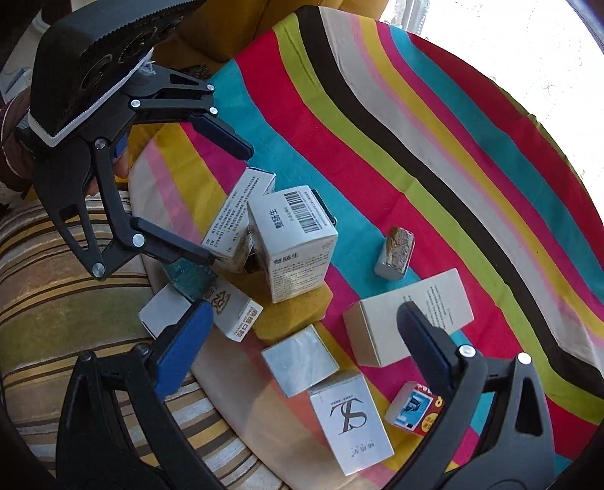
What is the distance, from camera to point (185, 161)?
26.0cm

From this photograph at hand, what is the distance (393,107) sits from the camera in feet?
1.100

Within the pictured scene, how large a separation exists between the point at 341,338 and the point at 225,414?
0.121m

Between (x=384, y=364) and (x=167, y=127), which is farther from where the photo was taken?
(x=167, y=127)

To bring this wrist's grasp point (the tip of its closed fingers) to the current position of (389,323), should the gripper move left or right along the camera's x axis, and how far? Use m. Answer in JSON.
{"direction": "right", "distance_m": 0.055}

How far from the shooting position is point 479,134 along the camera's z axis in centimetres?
32.4

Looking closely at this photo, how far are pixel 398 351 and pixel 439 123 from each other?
1.300ft

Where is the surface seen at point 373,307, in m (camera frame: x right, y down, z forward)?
(0.045, 0.049, 0.147)

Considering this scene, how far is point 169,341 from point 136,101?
14.0 centimetres

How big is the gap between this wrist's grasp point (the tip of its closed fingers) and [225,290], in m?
0.061

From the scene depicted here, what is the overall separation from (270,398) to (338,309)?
3.85 inches

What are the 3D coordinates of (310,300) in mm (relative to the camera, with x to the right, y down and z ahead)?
(4, 48, 166)

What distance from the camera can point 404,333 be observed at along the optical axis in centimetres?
9.8

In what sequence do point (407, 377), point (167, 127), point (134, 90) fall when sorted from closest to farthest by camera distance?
point (134, 90) < point (407, 377) < point (167, 127)

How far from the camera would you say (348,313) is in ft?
0.562

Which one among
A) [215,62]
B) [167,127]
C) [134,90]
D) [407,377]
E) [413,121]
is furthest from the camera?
[215,62]

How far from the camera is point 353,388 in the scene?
0.132 metres

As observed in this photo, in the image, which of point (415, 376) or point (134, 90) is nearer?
point (134, 90)

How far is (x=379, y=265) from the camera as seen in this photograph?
19.8 centimetres

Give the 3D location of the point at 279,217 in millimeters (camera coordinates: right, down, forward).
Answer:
(-13, -9, 119)

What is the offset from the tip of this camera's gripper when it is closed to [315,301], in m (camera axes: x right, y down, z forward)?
(0.006, 0.013, 0.037)

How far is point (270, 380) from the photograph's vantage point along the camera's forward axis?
16.0 cm

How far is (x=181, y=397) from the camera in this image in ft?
0.418

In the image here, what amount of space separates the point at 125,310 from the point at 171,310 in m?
0.059

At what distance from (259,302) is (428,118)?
40.5 centimetres

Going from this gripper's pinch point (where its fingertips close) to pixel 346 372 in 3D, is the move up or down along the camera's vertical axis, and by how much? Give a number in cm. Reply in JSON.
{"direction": "down", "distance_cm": 6.9}
